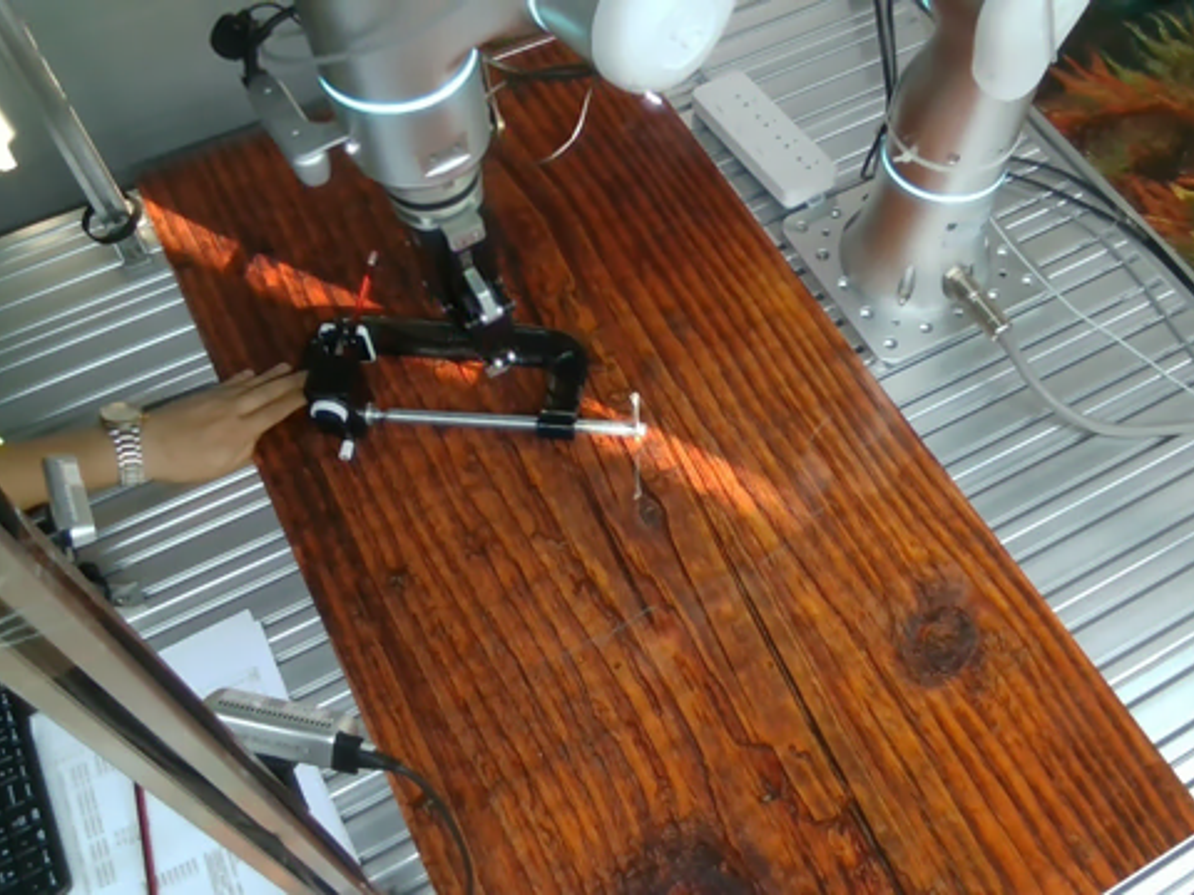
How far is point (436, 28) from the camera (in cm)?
67.4
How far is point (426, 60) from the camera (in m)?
0.686
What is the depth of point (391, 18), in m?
0.651
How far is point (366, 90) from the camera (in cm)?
69.3
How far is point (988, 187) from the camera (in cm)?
111.1
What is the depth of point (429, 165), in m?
0.753
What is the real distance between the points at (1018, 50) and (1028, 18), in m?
0.035
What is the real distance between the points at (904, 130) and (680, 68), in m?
0.455
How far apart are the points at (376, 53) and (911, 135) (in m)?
0.565
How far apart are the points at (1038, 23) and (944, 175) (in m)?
0.182
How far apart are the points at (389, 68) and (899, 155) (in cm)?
57.3
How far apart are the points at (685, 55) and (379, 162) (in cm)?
21.9
